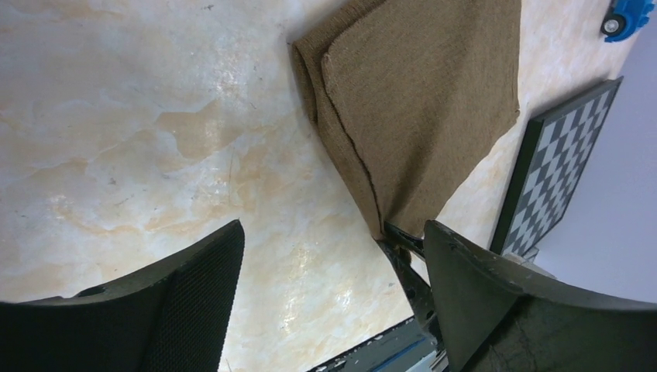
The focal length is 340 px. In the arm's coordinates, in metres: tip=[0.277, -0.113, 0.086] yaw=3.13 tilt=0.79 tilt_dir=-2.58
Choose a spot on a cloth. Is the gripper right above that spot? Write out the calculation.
Cloth: at (404, 62)
Going straight down, the gripper lands at: (253, 174)
Gap right in the picture ≈ 0.118 m
Gap up in the picture ≈ 0.056 m
Picture right, in the arm's axes = (cos(yaw), sin(yaw)) = (cos(3.13), sin(3.13)) = (-1.000, 0.012)
Picture up, in the arm's axes = (-sin(yaw), cos(yaw)) = (-0.012, -1.000)
Move = gap right × picture right + gap up × picture up = 0.118 × (-1.000, 0.012) + 0.056 × (-0.012, -1.000) = (-0.119, -0.055) m
Goal = tip + move = (0.277, -0.113) + (-0.119, -0.055) = (0.158, -0.168) m
Distance to move = √((-0.119)² + (-0.055)²) = 0.131 m
Lined up (within 0.02 m)? 0.131 ≥ 0.02, so no
